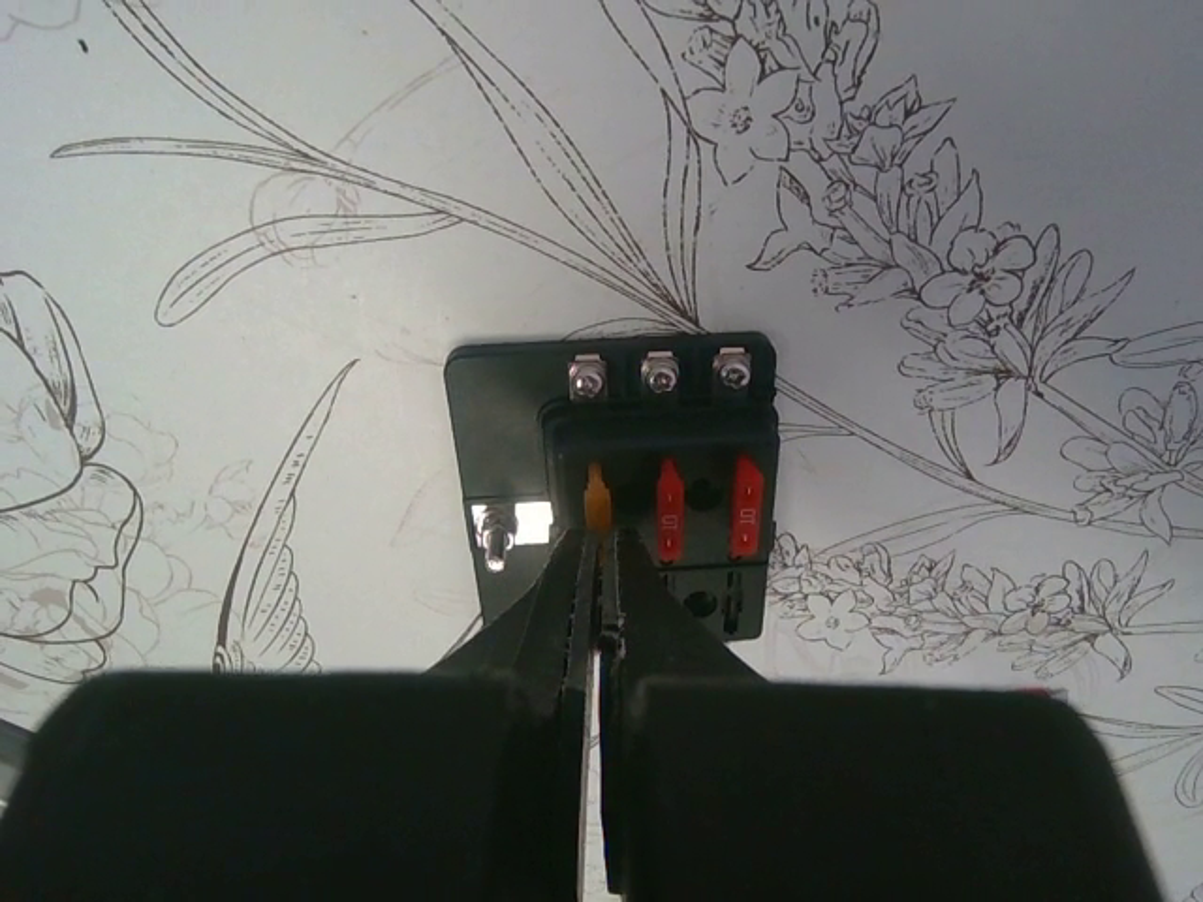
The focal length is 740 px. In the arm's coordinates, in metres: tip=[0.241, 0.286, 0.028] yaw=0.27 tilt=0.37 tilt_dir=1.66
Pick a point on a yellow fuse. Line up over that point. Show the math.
Yellow fuse: at (598, 512)
Going straight down, the gripper lands at: (577, 512)
Gap right in the image ≈ 0.004 m
Gap up in the image ≈ 0.003 m
Image right, in the arm's axes = (cos(yaw), sin(yaw)) = (cos(0.27), sin(0.27)) = (0.964, 0.267)
Image up, in the arm's axes = (-sin(yaw), cos(yaw)) = (-0.267, 0.964)
Move = gap right × image right + gap up × image up = 0.004 × (0.964, 0.267) + 0.003 × (-0.267, 0.964) = (0.003, 0.004) m
New position = tip + move = (0.241, 0.286) + (0.003, 0.004) = (0.244, 0.290) m
Length of the move = √(0.003² + 0.004²) = 0.005 m
Lined up before moving (within 0.02 m)? 0.005 < 0.02, so yes
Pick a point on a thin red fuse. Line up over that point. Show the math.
Thin red fuse: at (749, 480)
Going straight down, the gripper lands at: (577, 512)
Gap right in the image ≈ 0.036 m
Gap up in the image ≈ 0.008 m
Image right, in the arm's axes = (cos(yaw), sin(yaw)) = (cos(0.27), sin(0.27)) = (0.964, 0.267)
Image up, in the arm's axes = (-sin(yaw), cos(yaw)) = (-0.267, 0.964)
Move = gap right × image right + gap up × image up = 0.036 × (0.964, 0.267) + 0.008 × (-0.267, 0.964) = (0.033, 0.017) m
New position = tip + move = (0.241, 0.286) + (0.033, 0.017) = (0.274, 0.303) m
Length of the move = √(0.033² + 0.017²) = 0.037 m
Lined up before moving (within 0.02 m)? 0.037 ≥ 0.02, so no
